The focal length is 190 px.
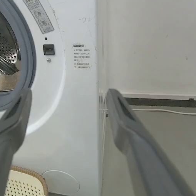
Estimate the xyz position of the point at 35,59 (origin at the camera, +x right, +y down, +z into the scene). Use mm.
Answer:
(-128, -81, 372)

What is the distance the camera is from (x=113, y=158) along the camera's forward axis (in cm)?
73.7

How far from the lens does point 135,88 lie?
961 millimetres

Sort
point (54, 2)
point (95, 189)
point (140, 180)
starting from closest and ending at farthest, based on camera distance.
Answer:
point (140, 180), point (54, 2), point (95, 189)

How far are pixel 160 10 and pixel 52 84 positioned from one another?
0.61 m

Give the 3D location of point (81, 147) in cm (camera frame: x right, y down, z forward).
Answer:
(-4.1, 11.8, 45.7)

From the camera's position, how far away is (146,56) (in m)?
0.88

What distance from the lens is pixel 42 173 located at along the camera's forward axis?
1.734 feet

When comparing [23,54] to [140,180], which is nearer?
[140,180]

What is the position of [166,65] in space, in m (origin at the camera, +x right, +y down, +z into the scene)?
(0.297, -0.147, 0.886)

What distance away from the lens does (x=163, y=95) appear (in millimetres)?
958

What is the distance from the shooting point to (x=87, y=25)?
30.6cm

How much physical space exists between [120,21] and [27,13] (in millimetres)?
562

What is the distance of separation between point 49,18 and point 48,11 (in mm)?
11

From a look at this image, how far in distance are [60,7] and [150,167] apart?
290 millimetres

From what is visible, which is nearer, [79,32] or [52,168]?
[79,32]

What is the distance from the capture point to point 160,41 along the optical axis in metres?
0.83

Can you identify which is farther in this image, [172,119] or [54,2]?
[172,119]

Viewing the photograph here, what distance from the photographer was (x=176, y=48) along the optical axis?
846 mm

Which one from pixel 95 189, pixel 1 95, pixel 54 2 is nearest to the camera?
pixel 54 2

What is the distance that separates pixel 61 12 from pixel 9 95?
234mm

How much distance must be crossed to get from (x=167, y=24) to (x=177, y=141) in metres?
0.47

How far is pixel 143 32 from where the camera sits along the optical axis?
0.82 meters
